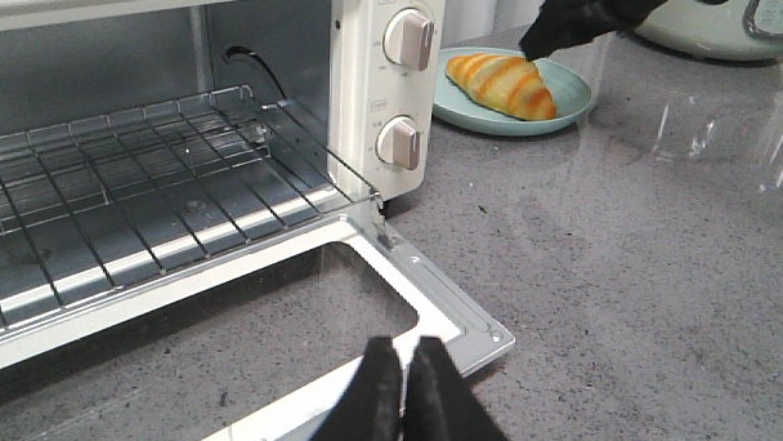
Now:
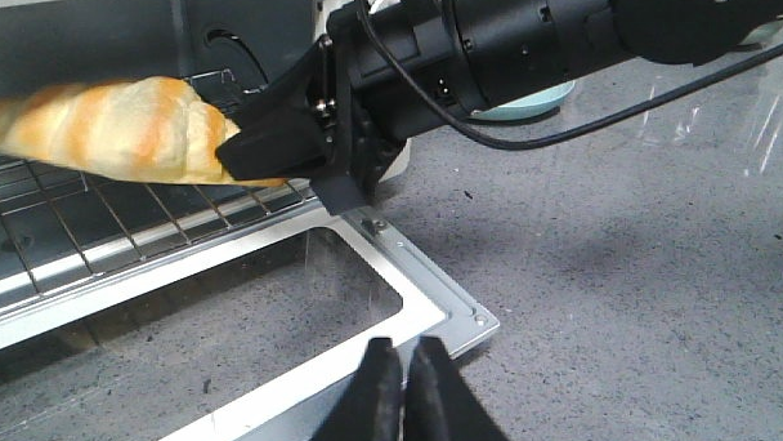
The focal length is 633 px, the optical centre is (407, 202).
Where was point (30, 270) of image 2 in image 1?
[52, 282]
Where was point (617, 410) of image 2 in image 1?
[633, 428]
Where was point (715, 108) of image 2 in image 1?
[730, 124]
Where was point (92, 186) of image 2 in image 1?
[113, 199]
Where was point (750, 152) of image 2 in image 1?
[765, 168]
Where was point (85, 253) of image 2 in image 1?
[106, 266]
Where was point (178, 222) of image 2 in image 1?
[197, 236]
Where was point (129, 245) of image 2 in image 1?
[149, 258]
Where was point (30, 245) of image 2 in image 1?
[51, 258]
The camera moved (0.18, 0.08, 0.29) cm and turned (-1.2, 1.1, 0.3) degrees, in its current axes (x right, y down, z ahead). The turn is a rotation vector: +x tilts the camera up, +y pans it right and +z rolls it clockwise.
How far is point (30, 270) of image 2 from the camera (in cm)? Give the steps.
Match in image 1: (52, 282)
Lens distortion: small
Corrected for the turn = (52, 282) rotated by (1.2, -1.1, -0.3) degrees = (37, 271)
Parallax in x = 37 − 30 = 7 px, too small to triangulate
Depth ≈ 34.5 cm
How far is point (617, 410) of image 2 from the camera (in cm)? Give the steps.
Match in image 1: (633, 428)
Lens distortion: small
Corrected for the turn = (633, 428) rotated by (1.2, -1.1, -0.3) degrees = (619, 411)
Parallax in x = 619 − 617 = 2 px, too small to triangulate
Depth ≈ 35.0 cm
